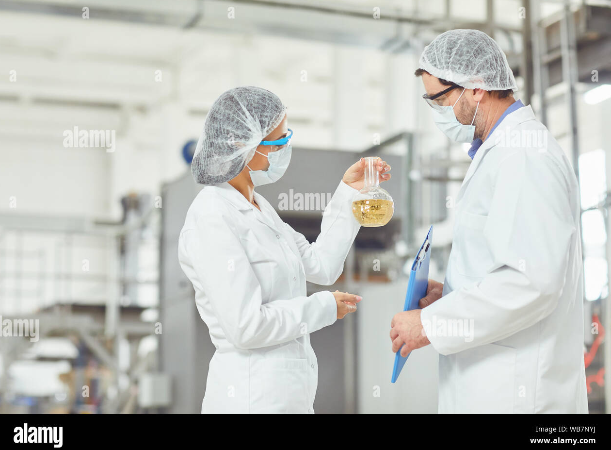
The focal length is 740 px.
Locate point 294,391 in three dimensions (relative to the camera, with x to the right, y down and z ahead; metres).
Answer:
(-0.03, 0.39, 1.72)

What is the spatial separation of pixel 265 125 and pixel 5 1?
4209 mm

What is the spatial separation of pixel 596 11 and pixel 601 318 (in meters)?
1.92

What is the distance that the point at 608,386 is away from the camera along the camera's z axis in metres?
4.17

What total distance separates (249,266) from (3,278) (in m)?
6.98

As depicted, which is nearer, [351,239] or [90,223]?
[351,239]

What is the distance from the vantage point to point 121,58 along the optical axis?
11630mm

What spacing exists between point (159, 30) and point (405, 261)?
6681 millimetres

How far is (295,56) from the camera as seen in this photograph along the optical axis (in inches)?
435

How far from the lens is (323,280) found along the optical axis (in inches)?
80.4

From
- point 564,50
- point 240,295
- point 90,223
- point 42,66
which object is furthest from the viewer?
point 42,66

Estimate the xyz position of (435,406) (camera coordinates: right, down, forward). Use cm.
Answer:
(65, 90, 370)

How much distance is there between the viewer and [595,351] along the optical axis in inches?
178

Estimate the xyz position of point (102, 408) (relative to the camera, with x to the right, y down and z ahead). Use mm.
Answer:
(-2468, 2224, 8980)

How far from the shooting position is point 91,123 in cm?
1381

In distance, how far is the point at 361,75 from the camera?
781 centimetres

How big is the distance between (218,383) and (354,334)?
12.2 ft

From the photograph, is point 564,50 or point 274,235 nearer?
point 274,235

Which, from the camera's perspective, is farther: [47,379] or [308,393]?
[47,379]

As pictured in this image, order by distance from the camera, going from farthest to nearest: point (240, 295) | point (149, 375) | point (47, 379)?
1. point (47, 379)
2. point (149, 375)
3. point (240, 295)

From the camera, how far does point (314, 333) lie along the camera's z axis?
433cm

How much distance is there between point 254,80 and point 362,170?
717 cm

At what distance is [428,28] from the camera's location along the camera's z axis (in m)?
5.58
